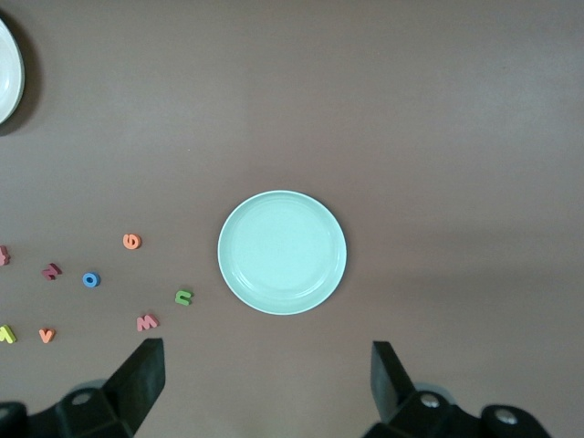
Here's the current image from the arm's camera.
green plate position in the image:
column 282, row 252
